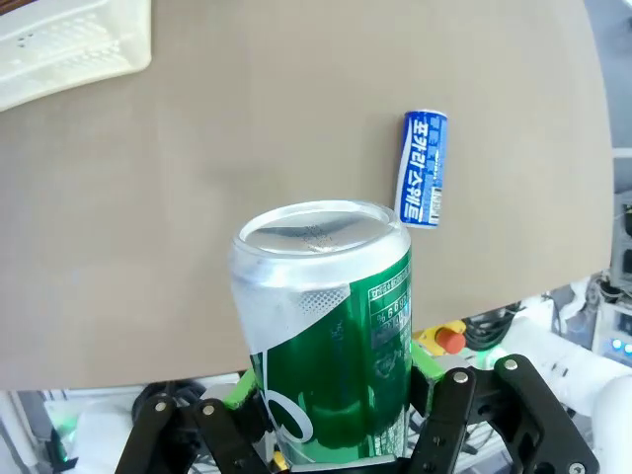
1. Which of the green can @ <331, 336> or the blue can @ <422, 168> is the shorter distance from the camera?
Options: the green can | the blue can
the green can
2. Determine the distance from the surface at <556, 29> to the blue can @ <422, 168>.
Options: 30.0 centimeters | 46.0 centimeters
46.0 centimeters
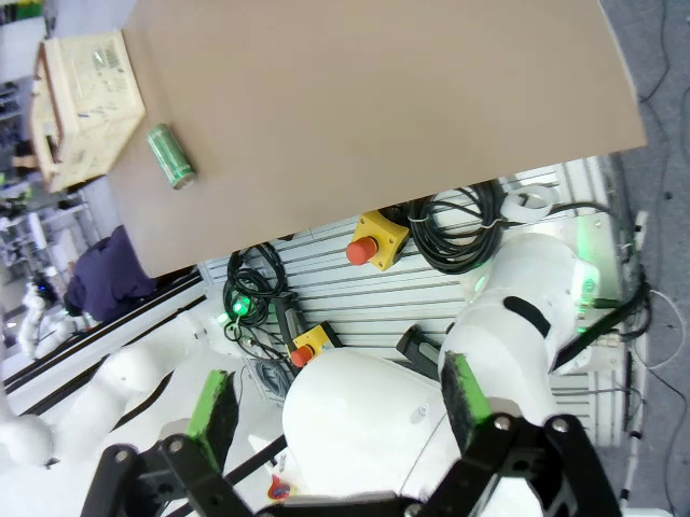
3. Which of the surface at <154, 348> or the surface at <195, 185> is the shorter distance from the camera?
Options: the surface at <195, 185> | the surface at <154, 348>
the surface at <195, 185>
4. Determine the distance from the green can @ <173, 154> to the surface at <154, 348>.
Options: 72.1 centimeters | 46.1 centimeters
46.1 centimeters
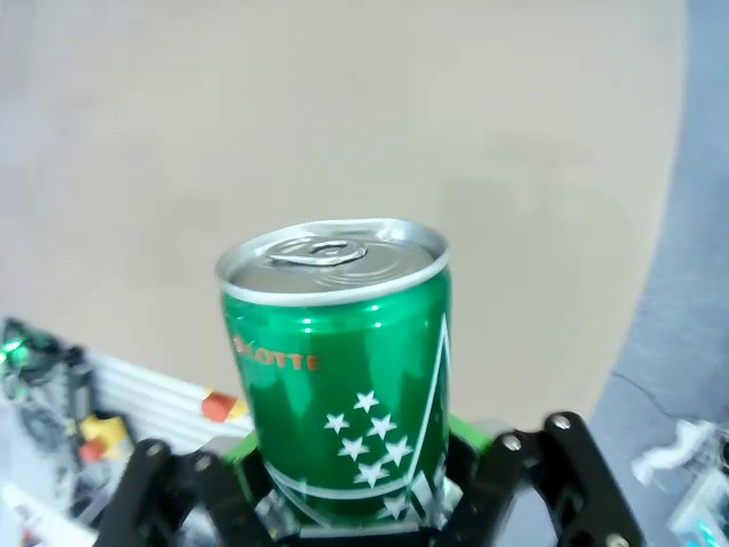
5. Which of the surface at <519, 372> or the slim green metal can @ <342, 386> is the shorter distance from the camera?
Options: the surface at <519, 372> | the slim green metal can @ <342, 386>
the slim green metal can @ <342, 386>
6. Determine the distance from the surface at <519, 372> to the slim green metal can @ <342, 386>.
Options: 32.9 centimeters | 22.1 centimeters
32.9 centimeters
